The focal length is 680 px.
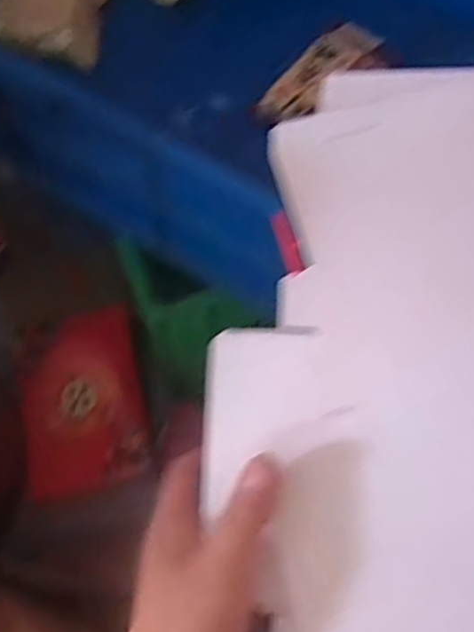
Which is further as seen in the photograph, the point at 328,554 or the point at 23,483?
the point at 23,483

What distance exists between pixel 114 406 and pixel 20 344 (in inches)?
5.10

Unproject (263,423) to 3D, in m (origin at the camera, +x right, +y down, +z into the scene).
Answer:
(0.013, 0.053, 0.330)

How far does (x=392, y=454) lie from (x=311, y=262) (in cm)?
10.8

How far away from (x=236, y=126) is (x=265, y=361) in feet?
0.968

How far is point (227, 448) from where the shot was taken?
1.076 feet

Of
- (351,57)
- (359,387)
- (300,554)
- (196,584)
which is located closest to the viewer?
(196,584)

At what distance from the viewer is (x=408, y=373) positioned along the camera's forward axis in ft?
1.161

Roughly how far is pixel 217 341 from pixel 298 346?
1.64 inches

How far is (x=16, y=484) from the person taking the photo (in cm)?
65.6

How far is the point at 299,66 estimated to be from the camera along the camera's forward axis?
0.578 m

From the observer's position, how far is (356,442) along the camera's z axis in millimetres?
336

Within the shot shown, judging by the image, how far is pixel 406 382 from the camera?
35.2cm

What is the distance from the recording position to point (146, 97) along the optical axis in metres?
0.605

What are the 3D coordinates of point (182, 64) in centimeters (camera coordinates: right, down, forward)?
(-5.0, -22.8, 62.3)

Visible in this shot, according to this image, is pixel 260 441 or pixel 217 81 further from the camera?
pixel 217 81

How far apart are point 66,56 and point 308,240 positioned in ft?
1.132

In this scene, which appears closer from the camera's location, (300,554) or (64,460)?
(300,554)

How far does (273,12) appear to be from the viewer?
0.638 m

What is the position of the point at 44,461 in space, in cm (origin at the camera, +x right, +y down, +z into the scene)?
(-21.2, 16.0, 74.1)

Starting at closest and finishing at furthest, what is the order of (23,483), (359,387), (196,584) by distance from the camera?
1. (196,584)
2. (359,387)
3. (23,483)

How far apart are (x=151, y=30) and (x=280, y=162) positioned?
30.9cm

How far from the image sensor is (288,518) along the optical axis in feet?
1.029
